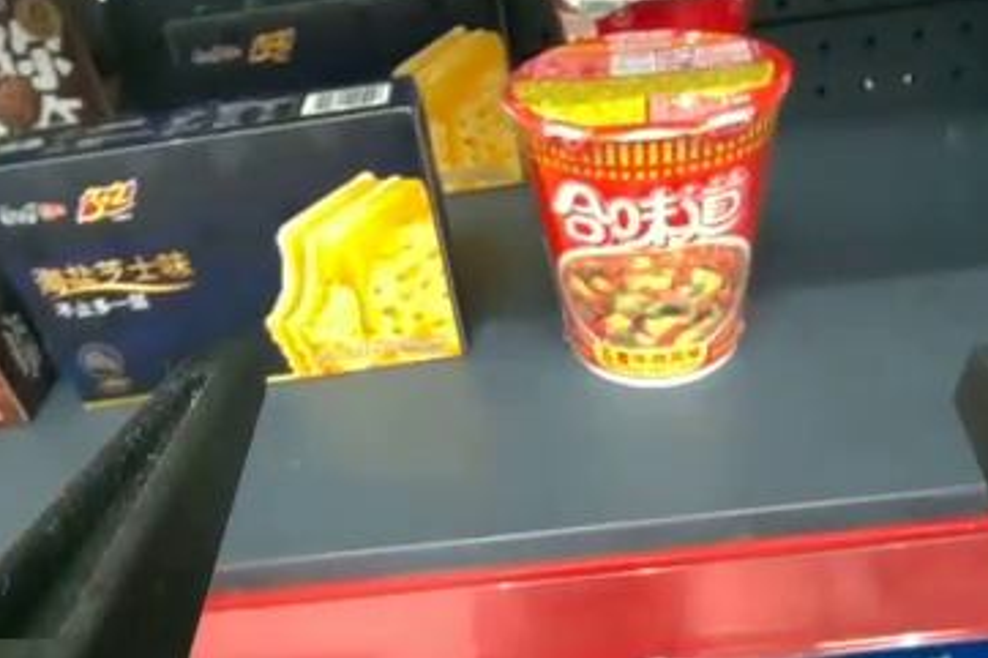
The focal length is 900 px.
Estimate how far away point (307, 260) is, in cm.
31.9
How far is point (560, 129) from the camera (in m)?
0.264
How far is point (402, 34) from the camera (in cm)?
41.6
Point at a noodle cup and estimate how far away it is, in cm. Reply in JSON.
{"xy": [640, 107], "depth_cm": 26.7}
